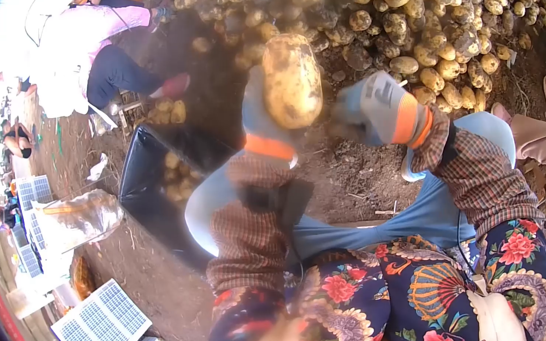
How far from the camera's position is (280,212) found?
13.09 inches

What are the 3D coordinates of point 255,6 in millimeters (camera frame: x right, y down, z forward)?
(-80, -557, 622)

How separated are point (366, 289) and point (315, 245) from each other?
21.2 centimetres

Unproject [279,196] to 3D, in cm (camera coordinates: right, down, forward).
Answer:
(1.0, 3.8, 33.1)

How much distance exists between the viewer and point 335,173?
75.6cm

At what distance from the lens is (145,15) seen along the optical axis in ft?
2.238

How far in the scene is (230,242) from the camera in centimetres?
31.3

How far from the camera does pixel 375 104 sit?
0.246 metres

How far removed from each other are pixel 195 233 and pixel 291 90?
12.30 inches

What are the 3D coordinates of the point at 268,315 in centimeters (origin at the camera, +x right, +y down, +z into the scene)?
(-1.2, 18.3, 24.3)

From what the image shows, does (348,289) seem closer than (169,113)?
Yes

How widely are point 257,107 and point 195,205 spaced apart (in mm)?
220

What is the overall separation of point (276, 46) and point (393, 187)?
658mm

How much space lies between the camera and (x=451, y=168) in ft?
0.793

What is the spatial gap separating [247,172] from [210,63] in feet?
2.416

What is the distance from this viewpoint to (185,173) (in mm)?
848

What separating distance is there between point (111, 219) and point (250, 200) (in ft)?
4.100

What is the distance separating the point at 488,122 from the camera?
0.239m

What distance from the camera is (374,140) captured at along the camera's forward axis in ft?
0.874
